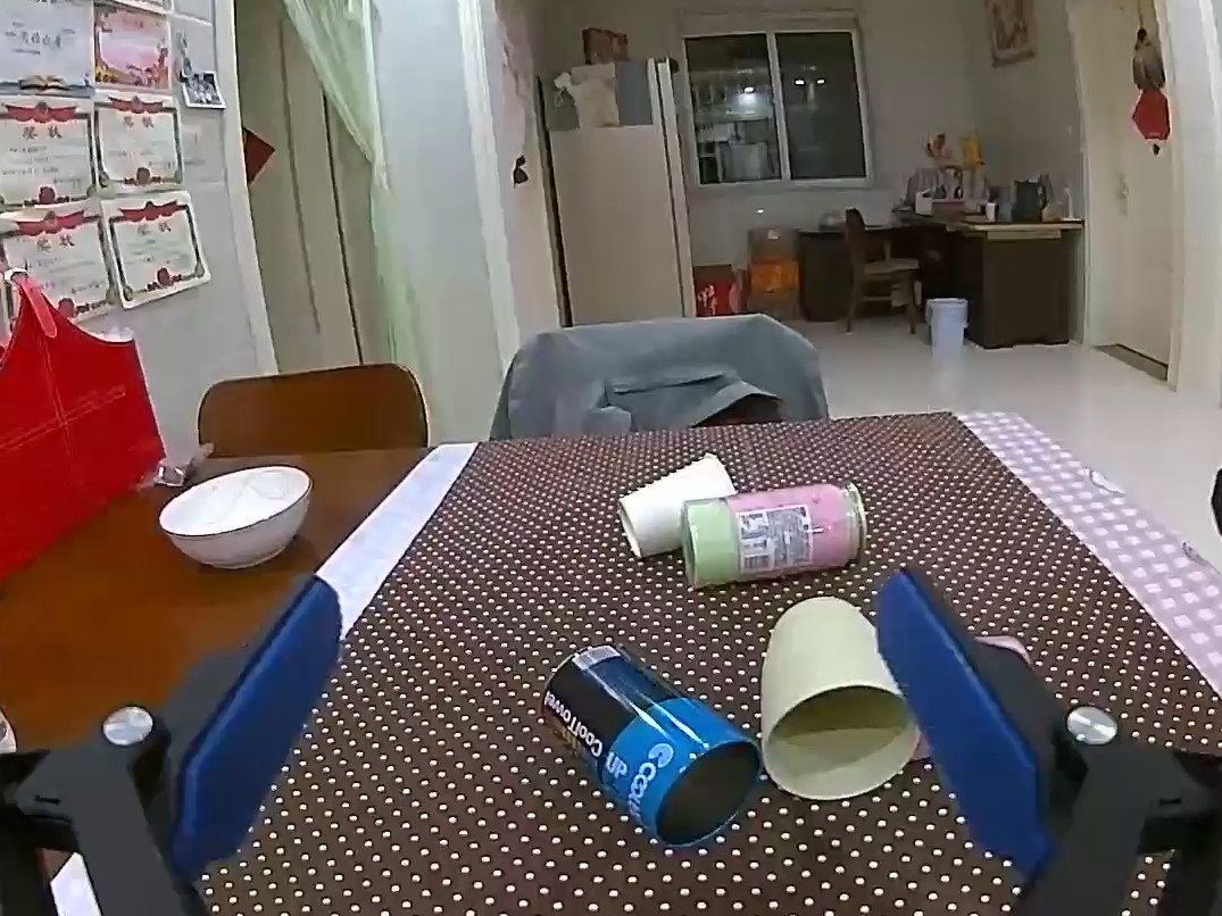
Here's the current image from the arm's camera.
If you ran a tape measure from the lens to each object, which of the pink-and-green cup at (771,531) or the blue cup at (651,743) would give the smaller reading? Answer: The blue cup.
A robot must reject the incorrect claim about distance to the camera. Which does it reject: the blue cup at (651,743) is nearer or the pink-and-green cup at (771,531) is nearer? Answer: The pink-and-green cup is nearer.
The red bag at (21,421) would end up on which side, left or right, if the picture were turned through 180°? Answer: Right.
